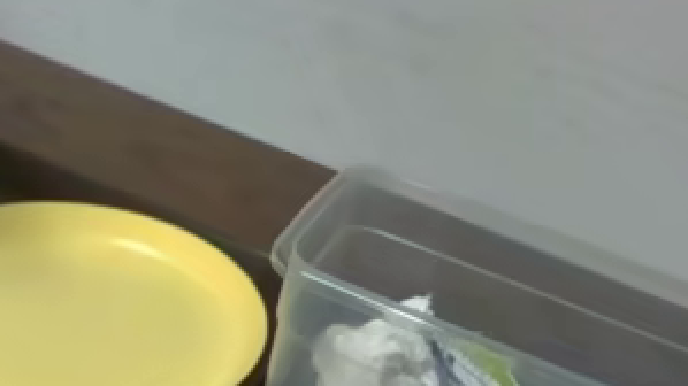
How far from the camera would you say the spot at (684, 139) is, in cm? About 55.0 cm from the camera.
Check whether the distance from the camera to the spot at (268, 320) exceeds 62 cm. Nope
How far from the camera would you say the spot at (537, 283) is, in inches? 15.2 in.
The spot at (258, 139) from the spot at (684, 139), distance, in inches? ~13.6 in
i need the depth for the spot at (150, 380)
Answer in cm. The spot at (150, 380) sits about 34.6 cm away.
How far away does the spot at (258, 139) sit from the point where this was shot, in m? Its depth is about 0.665 m.
